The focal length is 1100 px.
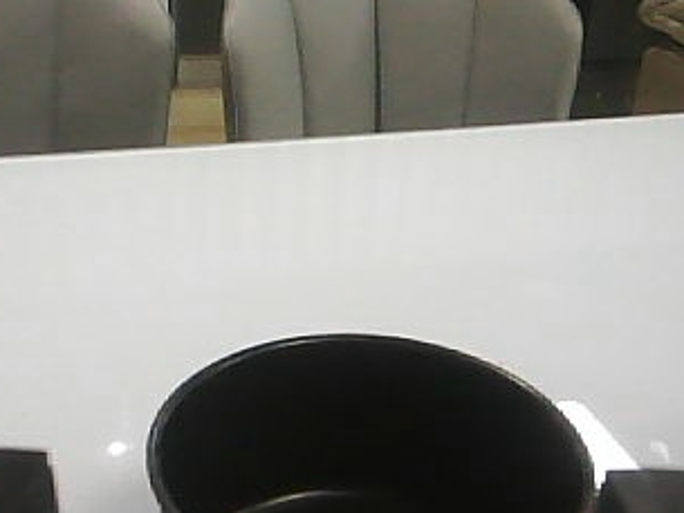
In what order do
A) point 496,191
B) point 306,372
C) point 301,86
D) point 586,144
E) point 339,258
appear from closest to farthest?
1. point 306,372
2. point 339,258
3. point 496,191
4. point 586,144
5. point 301,86

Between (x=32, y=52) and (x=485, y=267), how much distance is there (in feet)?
2.371

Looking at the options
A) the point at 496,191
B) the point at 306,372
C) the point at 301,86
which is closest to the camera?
the point at 306,372

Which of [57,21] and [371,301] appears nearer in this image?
[371,301]

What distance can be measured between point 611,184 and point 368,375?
50.2 cm

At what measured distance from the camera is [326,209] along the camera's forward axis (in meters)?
0.838

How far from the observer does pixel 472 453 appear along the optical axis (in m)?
0.477

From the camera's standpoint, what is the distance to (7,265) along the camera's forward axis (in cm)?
72.1

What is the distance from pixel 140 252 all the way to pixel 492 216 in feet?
0.899

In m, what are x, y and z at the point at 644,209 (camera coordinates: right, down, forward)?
(0.240, -0.037, 0.882)

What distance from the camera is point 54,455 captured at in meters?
0.538

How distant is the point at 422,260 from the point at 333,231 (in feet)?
0.239

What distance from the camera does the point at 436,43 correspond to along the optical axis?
144.0cm

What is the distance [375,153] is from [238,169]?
12.6 cm

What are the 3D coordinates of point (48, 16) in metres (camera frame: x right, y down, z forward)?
(-0.335, -0.274, 1.268)

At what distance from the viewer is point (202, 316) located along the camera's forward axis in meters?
0.679

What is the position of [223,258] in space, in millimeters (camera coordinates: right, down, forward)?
(-81, 2, 753)

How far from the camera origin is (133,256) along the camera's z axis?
74.7 cm

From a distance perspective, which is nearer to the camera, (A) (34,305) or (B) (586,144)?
(A) (34,305)

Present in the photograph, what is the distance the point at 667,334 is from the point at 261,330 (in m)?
0.256

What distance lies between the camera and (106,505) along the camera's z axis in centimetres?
50.8

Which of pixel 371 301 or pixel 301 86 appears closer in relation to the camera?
pixel 371 301

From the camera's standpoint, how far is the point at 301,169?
35.73 inches
